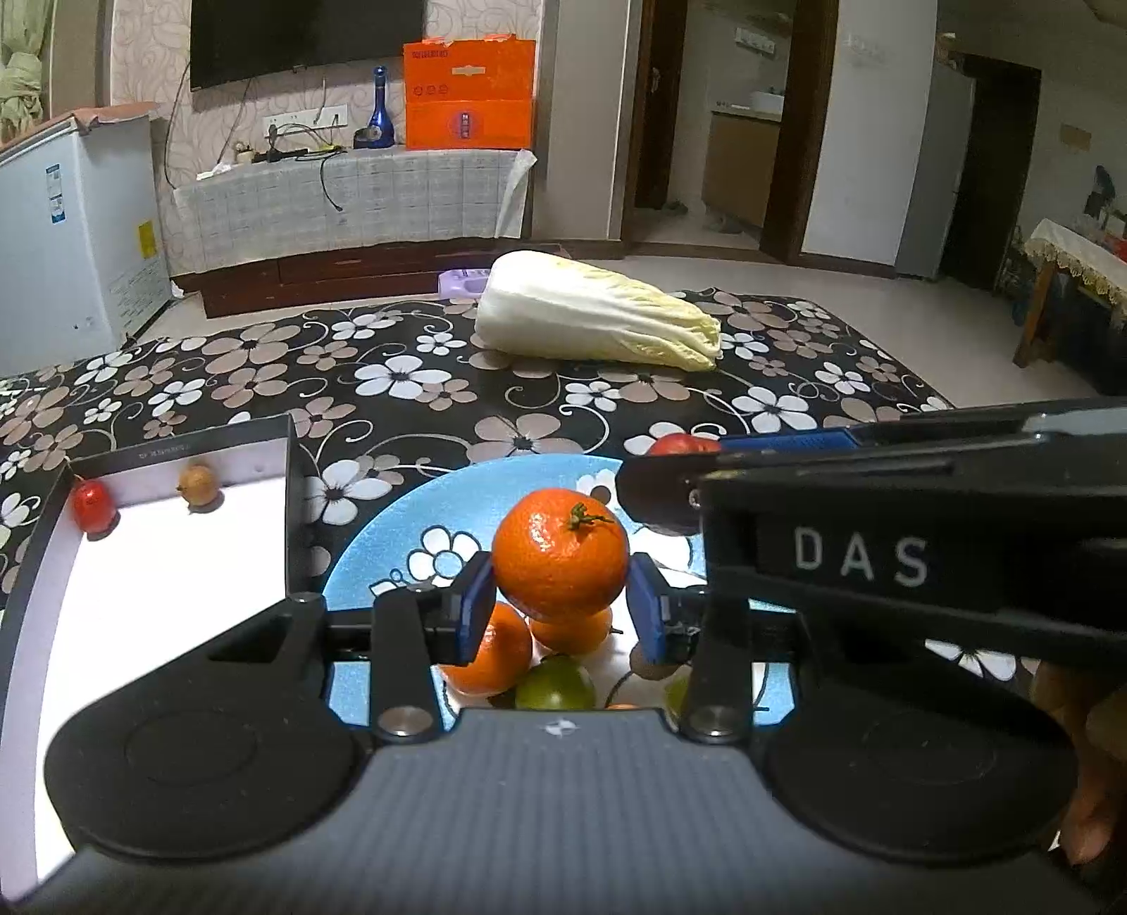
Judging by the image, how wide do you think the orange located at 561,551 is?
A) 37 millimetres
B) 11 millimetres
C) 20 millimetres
A
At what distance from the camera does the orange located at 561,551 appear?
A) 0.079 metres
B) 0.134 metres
B
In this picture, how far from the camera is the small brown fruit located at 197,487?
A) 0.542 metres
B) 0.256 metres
B
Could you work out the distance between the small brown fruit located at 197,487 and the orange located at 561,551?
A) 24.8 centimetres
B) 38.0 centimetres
A
